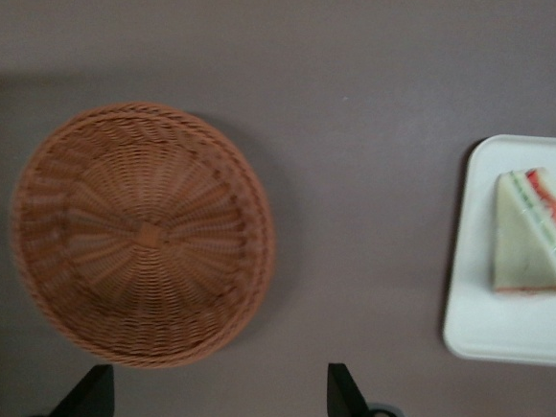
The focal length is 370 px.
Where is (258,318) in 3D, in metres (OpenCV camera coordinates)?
(-0.025, 0.137, 0.459)

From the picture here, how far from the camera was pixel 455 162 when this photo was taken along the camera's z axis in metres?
0.44

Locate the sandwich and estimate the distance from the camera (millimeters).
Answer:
(533, 233), 406 millimeters

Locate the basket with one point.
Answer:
(142, 233)

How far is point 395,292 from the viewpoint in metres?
0.45

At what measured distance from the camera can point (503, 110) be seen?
0.43 m

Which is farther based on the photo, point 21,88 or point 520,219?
point 21,88

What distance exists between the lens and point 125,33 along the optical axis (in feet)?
1.45

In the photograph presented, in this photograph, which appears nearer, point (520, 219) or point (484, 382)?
point (520, 219)

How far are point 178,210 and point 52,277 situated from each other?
0.547ft

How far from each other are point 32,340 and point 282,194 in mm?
377

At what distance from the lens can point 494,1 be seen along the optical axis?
426 mm

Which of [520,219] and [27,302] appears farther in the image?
[27,302]

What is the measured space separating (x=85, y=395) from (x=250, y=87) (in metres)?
0.39

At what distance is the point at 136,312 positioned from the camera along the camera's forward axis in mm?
441

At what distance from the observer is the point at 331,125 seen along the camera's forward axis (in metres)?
0.44

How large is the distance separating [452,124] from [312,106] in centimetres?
16.6

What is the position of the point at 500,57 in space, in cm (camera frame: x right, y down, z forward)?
(25.4, -17.2, 43.0)

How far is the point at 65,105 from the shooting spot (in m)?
0.45
